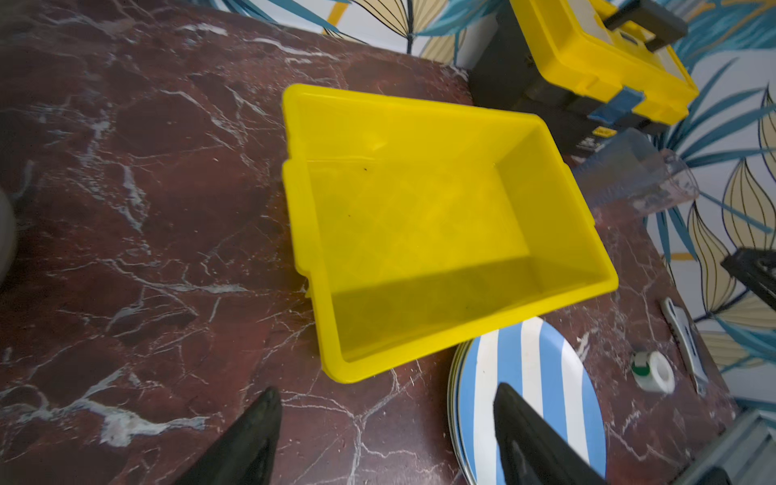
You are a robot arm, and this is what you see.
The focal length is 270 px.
Query: Assuming grippers parked at each side edge of the image and the closer one picks things up, will the left gripper pick up the blue-and-white striped plate at (524, 356)?
Result: No
Query: Along a one-metre shelf, which could you line up more of, end to end: the white tape roll or the bin at (445, 239)?
Result: The white tape roll
Query: If the robot grabbed at the view's centre and missed the white tape roll, on which side of the white tape roll did that attempt land, left or right?
Result: Left
